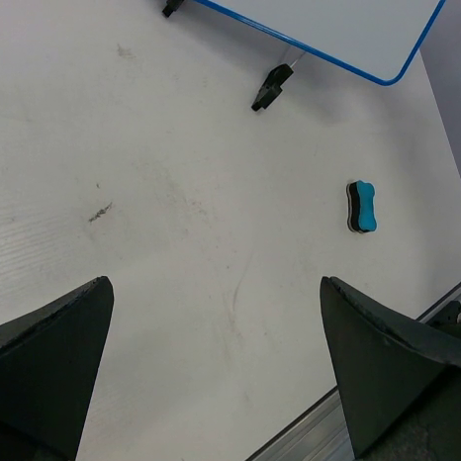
(1) Please estimate how far the blue strip at <270, 32> lies ahead of the gripper tips along its pointing axis. Round it. Spell it out.
Solution: Thirty-six centimetres
(2) left or right of the gripper, the blue strip at <270, 32>?
Solution: Right
